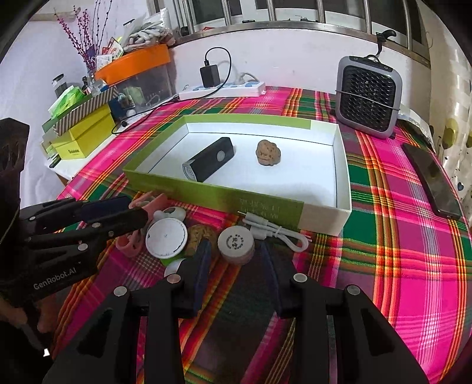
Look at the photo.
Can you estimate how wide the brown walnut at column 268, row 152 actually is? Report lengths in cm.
2.8 cm

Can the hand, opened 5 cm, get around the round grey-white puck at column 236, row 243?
Yes

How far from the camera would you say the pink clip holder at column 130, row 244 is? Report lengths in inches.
5.6 in

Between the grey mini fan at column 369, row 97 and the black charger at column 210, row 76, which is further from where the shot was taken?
The black charger

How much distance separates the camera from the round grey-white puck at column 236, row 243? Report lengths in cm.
13.0 cm

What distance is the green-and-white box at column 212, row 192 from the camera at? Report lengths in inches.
6.0 in

